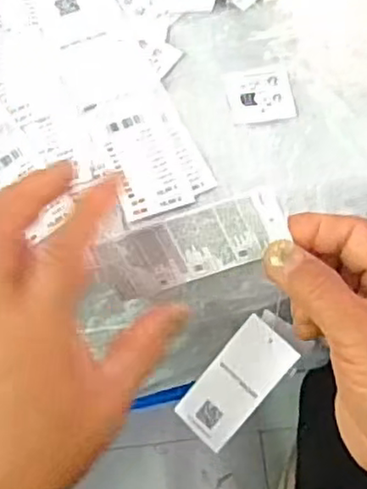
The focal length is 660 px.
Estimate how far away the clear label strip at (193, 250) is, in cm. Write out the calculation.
Opposite edges: (99, 276), (285, 215)
Real span ≈ 9.6 cm
Span in pixels = √((285 - 99)² + (276 - 215)²) = 196 px
Distance from the camera = focal length · real span / span in pixels = 660 · 9.6 / 196 = 32.3 cm
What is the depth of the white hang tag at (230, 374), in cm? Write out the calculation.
Opposite edges: (278, 332), (192, 431)
Real span ≈ 9.3 cm
Span in pixels = √((278 - 192)² + (431 - 332)²) = 131 px
Distance from the camera = focal length · real span / span in pixels = 660 · 9.3 / 131 = 46.9 cm
